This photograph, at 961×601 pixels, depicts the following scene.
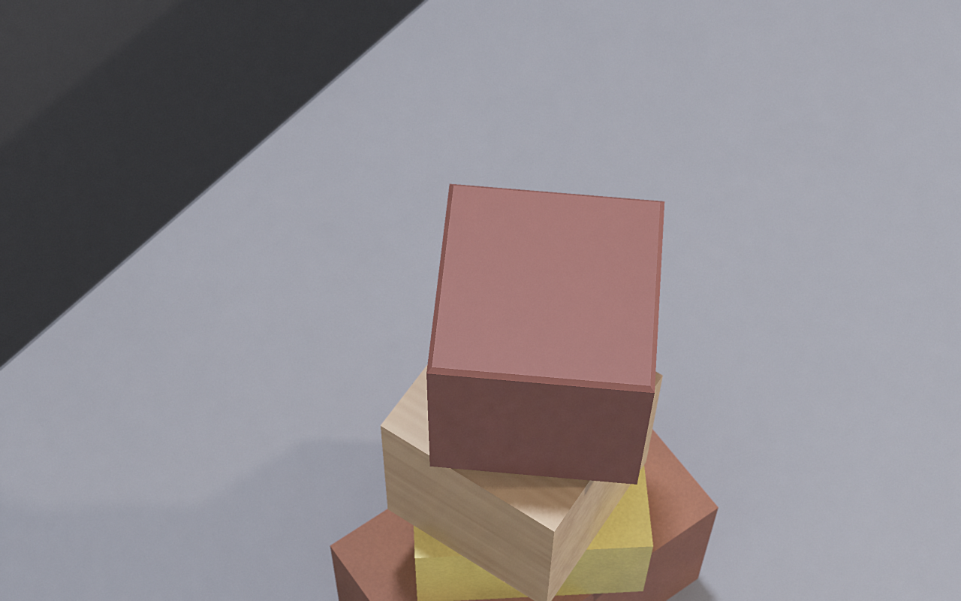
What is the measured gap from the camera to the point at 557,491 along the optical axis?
1.235 ft

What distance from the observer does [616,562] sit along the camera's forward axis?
0.423 meters

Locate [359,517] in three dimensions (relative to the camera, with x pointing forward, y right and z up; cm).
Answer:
(49.7, -3.2, -5.7)

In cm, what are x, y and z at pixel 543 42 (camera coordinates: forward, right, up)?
(57.6, 1.9, 7.9)

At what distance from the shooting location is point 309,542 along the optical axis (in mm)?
493

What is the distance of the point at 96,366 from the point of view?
519 millimetres

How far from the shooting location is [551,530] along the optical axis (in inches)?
14.67

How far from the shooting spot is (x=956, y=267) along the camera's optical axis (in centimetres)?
53.7

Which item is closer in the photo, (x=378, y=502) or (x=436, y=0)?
(x=378, y=502)

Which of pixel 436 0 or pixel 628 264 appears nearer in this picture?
pixel 628 264

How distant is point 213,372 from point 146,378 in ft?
0.061

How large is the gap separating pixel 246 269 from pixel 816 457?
0.548ft

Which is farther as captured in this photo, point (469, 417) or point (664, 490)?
point (664, 490)

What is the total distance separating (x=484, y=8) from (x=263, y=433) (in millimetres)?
158

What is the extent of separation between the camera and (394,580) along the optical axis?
440 millimetres

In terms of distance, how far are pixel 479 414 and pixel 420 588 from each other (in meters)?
0.087

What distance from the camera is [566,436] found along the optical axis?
0.360 metres
